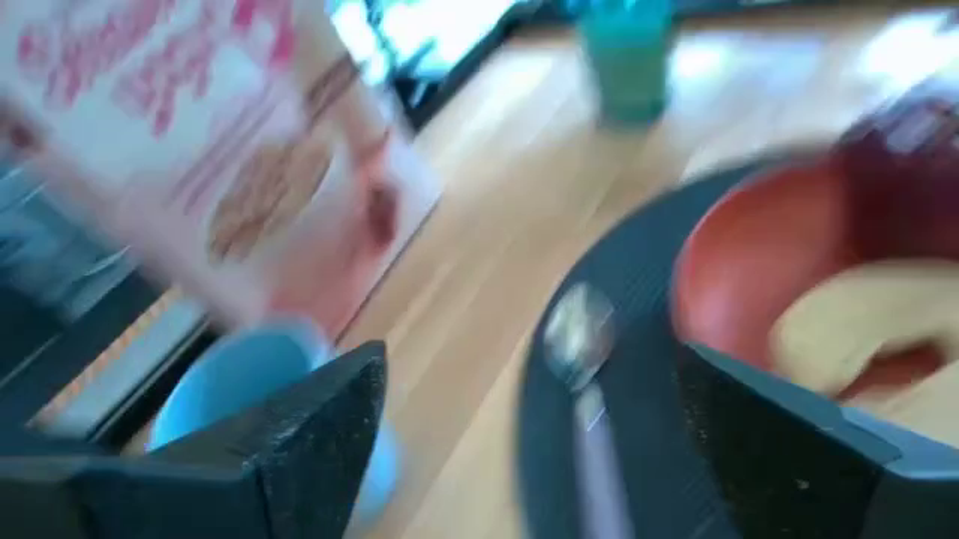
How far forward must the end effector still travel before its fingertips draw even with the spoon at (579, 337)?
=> Approximately 14.7 cm
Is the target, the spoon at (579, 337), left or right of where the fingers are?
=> Right
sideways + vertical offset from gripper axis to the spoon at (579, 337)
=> 4.2 cm to the right; 7.0 cm down
